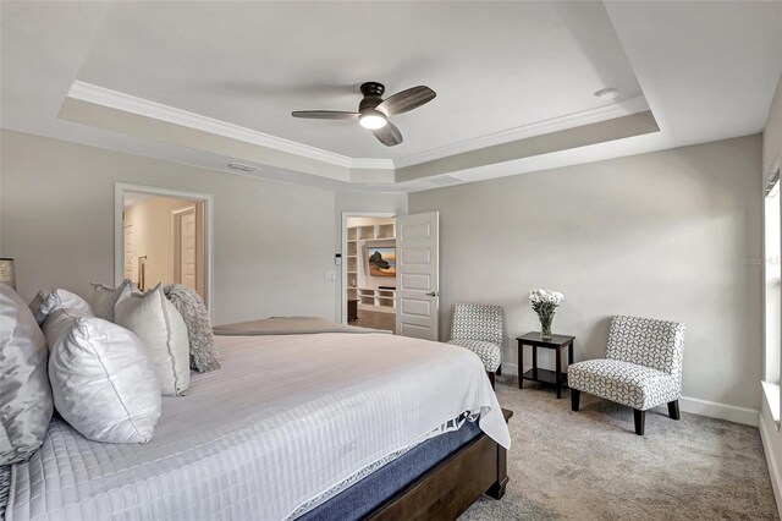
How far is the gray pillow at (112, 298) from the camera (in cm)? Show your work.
Edges: (92, 292), (140, 292)
Actual size ≈ 22.1 cm
Apparent size = 140 - 92 = 48 px
Focal length ≈ 400 px
Depth = focal length × actual size / apparent size = 400 × 22.1 / 48 = 184.2 cm
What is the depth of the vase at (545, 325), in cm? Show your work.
Edges: (546, 315), (546, 340)
Actual size ≈ 25.0 cm
Apparent size = 340 - 315 = 25 px
Depth = focal length × actual size / apparent size = 400 × 25.0 / 25 = 400.0 cm
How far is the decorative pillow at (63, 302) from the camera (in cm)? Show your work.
Edges: (31, 311), (83, 298)
Actual size ≈ 21.6 cm
Apparent size = √((83 - 31)² + (311 - 298)²) = 54 px
Depth = focal length × actual size / apparent size = 400 × 21.6 / 54 = 160.0 cm
